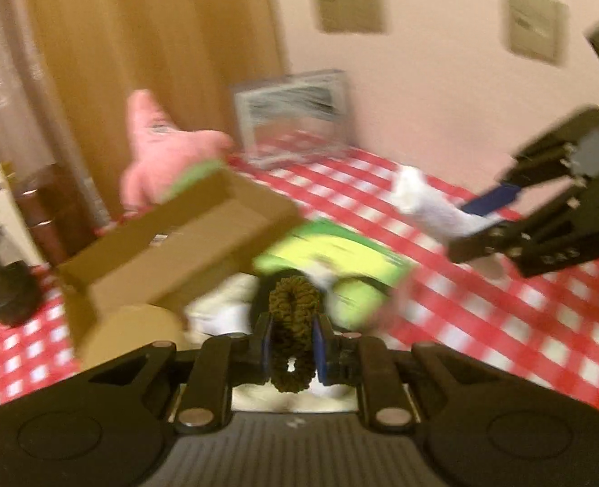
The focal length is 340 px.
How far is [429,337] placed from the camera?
322 millimetres

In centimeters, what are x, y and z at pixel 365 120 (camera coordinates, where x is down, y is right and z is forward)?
(-24.0, 13.0, 62.2)

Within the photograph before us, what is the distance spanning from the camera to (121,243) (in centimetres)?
48.2

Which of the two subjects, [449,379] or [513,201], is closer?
[449,379]

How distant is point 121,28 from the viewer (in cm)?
45.2

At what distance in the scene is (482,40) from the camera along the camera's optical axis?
347 mm

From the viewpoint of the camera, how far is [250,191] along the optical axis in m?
0.520

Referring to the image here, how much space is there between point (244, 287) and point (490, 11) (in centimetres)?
47.5

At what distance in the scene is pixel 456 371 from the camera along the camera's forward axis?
0.258ft

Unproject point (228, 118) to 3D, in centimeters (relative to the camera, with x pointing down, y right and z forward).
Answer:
(-27.1, -15.3, 68.7)

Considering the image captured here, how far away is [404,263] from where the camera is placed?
30.0cm

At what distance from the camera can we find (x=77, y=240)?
45.5cm

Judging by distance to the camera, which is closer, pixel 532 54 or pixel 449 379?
pixel 449 379

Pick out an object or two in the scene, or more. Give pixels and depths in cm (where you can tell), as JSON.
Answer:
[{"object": "towel", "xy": [431, 205], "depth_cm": 19.4}, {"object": "green tissue box", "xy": [341, 264], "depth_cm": 31.0}, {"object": "brown-green scrunchie", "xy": [293, 314]}]

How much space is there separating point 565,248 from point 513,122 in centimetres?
35.2

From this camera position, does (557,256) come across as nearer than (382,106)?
Yes

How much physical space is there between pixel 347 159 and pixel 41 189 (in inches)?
21.35

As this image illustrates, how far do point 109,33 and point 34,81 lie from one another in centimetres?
86.2
